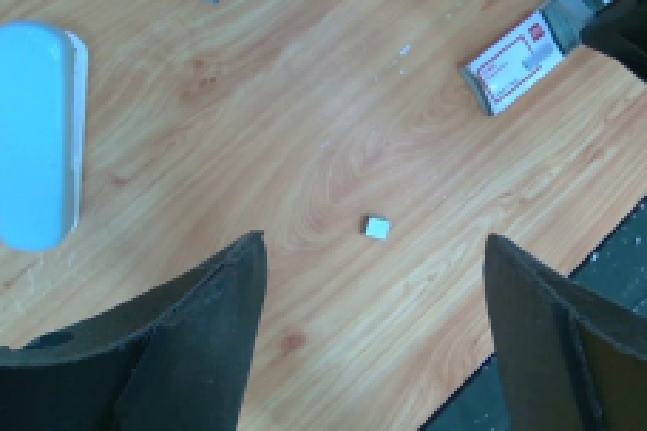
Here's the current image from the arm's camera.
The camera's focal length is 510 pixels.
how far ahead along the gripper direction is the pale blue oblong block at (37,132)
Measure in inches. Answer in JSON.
{"answer_in": 3.0}
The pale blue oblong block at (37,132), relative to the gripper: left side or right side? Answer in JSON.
{"answer": "left"}
